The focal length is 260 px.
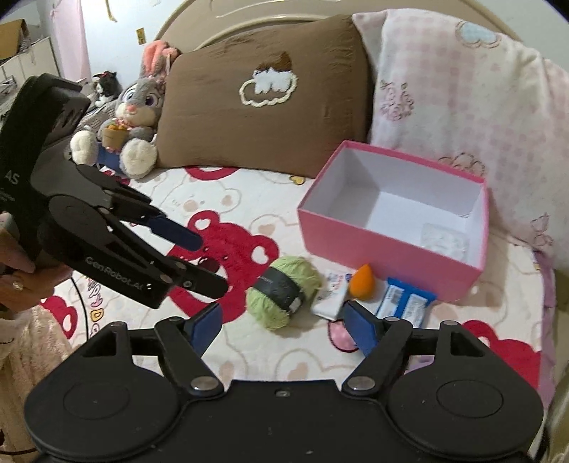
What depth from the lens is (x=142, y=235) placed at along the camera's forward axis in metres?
0.585

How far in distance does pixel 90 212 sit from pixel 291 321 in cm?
33.3

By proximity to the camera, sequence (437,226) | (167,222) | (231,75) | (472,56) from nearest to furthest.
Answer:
(167,222) < (472,56) < (437,226) < (231,75)

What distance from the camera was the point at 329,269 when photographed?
43.1 centimetres

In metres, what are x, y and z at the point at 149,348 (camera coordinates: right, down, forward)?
(-0.048, 0.036, 0.082)

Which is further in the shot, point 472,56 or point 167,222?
point 472,56

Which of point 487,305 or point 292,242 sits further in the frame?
point 292,242

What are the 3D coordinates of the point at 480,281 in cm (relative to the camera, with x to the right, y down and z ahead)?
(34.1, 6.0, 36.2)

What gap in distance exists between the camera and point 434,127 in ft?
1.233

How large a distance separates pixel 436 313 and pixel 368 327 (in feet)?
1.106

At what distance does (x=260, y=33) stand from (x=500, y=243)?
69.6cm

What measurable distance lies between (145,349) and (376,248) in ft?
1.105

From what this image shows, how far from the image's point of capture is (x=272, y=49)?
45.6cm

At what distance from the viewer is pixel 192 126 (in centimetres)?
63.4

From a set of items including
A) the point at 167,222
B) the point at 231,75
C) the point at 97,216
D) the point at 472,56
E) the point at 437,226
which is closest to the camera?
the point at 97,216

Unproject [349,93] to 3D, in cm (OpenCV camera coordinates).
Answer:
(12.7, -29.1, 43.3)

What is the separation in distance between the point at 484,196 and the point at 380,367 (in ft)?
1.453

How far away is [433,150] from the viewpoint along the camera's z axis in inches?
15.95

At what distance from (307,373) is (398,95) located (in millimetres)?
474

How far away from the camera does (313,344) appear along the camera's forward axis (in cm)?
37.3

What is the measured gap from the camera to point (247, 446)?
39 mm

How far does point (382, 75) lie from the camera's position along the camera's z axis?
38.4cm

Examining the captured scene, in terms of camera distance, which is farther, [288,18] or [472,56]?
[288,18]
